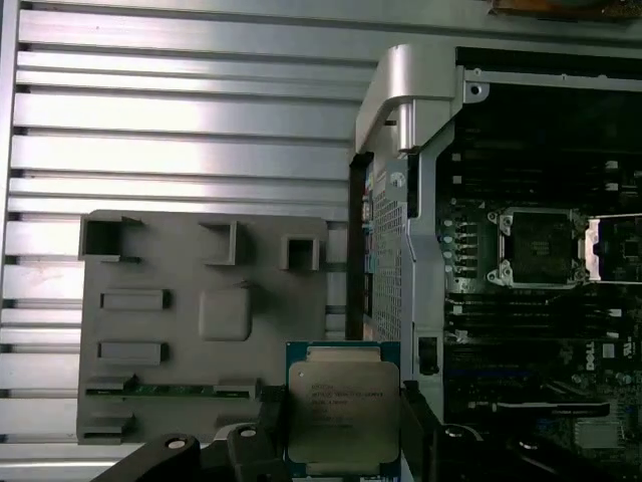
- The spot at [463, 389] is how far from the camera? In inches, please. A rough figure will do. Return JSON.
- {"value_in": 14}
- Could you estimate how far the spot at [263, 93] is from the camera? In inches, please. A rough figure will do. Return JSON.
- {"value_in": 15}
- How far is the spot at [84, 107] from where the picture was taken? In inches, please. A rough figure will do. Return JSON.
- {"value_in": 15}
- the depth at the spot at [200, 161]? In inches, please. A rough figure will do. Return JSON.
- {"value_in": 15}
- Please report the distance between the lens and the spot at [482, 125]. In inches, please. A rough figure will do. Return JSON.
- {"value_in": 12}
